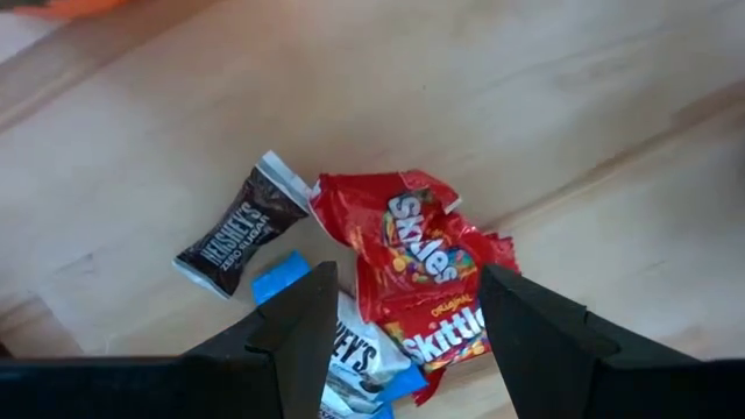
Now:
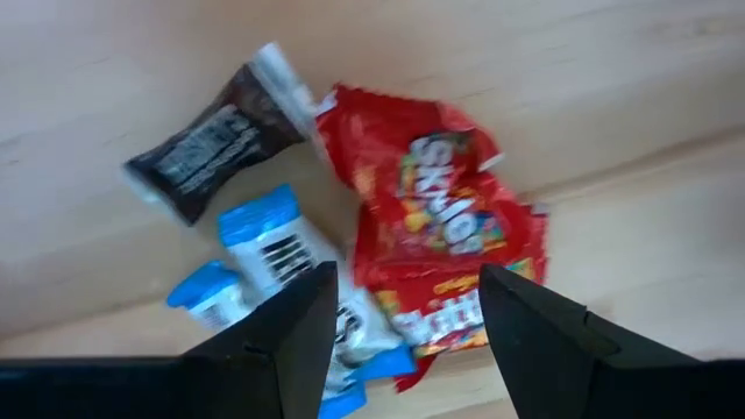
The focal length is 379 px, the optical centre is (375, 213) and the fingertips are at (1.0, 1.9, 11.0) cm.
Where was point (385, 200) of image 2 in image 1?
[374, 250]
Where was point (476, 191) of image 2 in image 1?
[443, 231]
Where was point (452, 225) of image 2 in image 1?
[430, 261]
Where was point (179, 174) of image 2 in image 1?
[218, 257]
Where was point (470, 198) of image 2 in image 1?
[440, 238]
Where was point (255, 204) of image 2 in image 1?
[277, 269]
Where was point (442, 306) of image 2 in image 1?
[440, 327]
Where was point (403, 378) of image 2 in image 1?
[420, 394]
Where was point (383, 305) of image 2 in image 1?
[391, 334]
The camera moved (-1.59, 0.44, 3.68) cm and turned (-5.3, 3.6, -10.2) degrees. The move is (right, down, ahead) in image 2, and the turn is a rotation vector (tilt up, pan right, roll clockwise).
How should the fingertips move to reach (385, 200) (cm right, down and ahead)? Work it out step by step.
Same point in image 1: (374, 250)
Lens distortion: small
With the camera's turn undone = (374, 250) rotated by (5.3, -3.6, 10.2) degrees = (347, 212)
Shift in x = 347 − 385 = -38 px
Pixels from centre = 347 − 375 = -28 px
Depth = (focal length × move right − pixels from centre × move ahead) / shift = (379 × (-1.59) − (-28) × 3.68) / (-38) = (-602.61 − (-103.04)) / (-38) = -499.57 / (-38) = 13.1 cm
Right of the camera = (x − centre x) × depth / focal length = (385 − 375) × 13.1 / 379 = 0.3 cm
Down from the camera = (y − centre y) × depth / focal length = (200 − 213) × 13.1 / 379 = -0.4 cm
From the fingertips = (right, down, depth) − fingertips = (0.3, -0.4, 13.1) − (1.0, 1.9, 11.0) = (-0.7, -2.3, 2.1) cm
Would closing now pinch that exact spot? no
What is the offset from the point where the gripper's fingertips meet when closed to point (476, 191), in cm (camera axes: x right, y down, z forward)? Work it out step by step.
Same point in image 1: (443, 231)
Lens distortion: small
With the camera's turn undone = (443, 231) rotated by (5.3, -3.6, 10.2) degrees = (418, 206)
Shift in x = 418 − 476 = -58 px
Pixels from centre = 418 − 375 = 43 px
Depth = (focal length × move right − pixels from centre × move ahead) / shift = (379 × (-1.59) − 43 × 3.68) / (-58) = (-602.61 − 158.24) / (-58) = -760.85 / (-58) = 13.1 cm
Right of the camera = (x − centre x) × depth / focal length = (476 − 375) × 13.1 / 379 = 3.5 cm
Down from the camera = (y − centre y) × depth / focal length = (191 − 213) × 13.1 / 379 = -0.8 cm
From the fingertips = (right, down, depth) − fingertips = (3.5, -0.8, 13.1) − (1.0, 1.9, 11.0) = (2.5, -2.7, 2.1) cm
Would closing now pinch that exact spot? no
